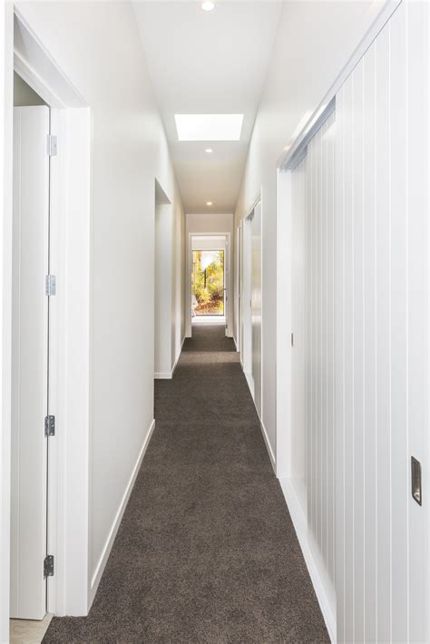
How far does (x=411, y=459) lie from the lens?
883 millimetres

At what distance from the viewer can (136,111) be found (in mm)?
2543

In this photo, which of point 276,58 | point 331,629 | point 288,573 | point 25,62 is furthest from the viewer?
point 276,58

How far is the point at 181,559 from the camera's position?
1854 millimetres

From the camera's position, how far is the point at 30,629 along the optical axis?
4.83 ft

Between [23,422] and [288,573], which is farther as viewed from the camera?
[288,573]

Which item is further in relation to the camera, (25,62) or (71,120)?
(71,120)

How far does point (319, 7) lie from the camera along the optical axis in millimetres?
1542

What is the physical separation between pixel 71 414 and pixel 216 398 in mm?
2930

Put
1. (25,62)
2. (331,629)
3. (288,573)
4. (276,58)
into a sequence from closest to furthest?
1. (25,62)
2. (331,629)
3. (288,573)
4. (276,58)

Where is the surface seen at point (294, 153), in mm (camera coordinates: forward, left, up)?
(2168, -441, 935)

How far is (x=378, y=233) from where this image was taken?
1.05 m

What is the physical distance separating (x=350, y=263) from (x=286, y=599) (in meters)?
1.38

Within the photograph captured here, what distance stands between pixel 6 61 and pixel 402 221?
1.00 meters

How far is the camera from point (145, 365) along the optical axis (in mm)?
2990

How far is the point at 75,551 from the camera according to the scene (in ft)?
5.06

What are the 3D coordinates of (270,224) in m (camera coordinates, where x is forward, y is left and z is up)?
(2.86, -0.41, 0.71)

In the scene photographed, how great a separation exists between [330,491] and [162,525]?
99 cm

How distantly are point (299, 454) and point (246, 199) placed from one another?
358cm

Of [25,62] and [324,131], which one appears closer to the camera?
[25,62]

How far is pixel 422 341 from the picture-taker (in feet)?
2.72

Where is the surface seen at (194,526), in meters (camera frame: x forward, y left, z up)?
(2.11, 0.11, -1.10)

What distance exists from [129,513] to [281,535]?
858mm
